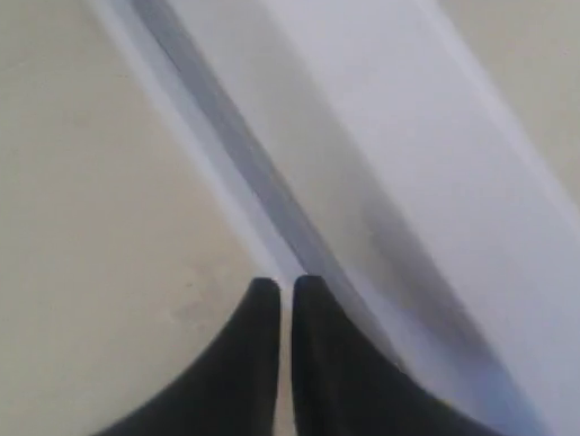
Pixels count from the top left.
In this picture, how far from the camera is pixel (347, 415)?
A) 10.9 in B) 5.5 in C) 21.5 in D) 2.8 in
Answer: D) 2.8 in
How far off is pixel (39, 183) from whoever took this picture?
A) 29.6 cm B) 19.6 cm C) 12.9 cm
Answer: A) 29.6 cm
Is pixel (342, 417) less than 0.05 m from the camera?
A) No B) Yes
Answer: A) No
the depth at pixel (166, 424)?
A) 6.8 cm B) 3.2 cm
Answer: A) 6.8 cm
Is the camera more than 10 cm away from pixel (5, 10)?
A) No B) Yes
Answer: B) Yes
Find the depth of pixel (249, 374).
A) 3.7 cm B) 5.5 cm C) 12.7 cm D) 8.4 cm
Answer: D) 8.4 cm
